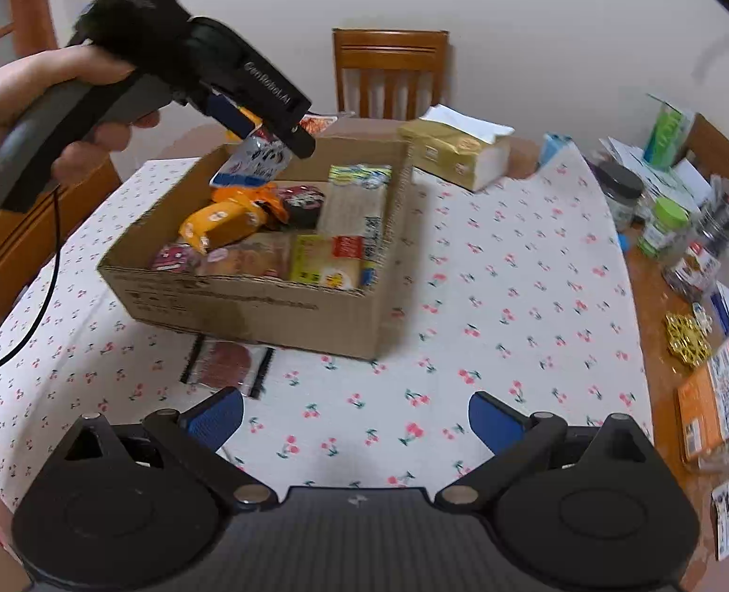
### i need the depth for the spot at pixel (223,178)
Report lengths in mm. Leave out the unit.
257

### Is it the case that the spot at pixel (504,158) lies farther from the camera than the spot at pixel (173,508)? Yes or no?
yes

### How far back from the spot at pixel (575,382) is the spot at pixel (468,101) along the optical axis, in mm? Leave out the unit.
846

